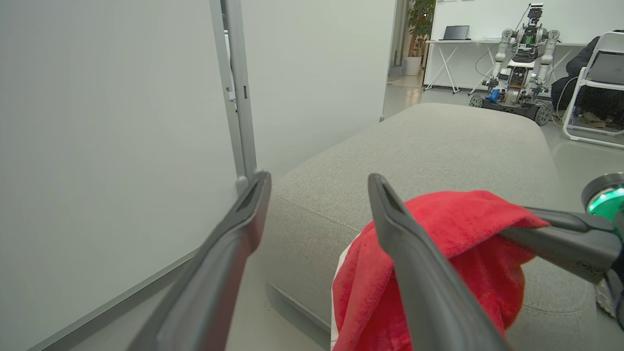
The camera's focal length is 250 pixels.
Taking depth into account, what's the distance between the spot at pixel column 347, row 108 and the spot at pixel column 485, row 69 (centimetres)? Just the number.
332.1
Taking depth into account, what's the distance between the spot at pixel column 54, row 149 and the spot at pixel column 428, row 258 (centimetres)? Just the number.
58.9
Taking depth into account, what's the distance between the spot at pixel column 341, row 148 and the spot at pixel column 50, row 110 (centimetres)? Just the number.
57.1
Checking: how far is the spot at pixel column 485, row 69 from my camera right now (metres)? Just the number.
3.274
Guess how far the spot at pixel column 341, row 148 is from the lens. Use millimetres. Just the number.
629
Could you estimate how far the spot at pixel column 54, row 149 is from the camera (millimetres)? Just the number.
405
